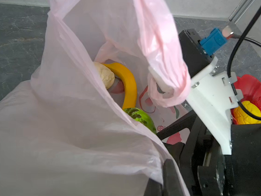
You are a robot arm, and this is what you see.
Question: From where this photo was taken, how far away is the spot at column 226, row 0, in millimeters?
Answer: about 612 mm

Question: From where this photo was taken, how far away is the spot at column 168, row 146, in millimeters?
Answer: about 141 mm

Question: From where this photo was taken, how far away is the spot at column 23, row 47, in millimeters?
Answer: about 404 mm

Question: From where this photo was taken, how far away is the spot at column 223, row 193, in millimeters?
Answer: about 97 mm

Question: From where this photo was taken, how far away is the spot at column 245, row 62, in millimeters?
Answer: about 551 mm

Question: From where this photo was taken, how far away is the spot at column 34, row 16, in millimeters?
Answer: about 450 mm

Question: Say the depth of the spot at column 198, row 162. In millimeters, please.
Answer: about 115 mm

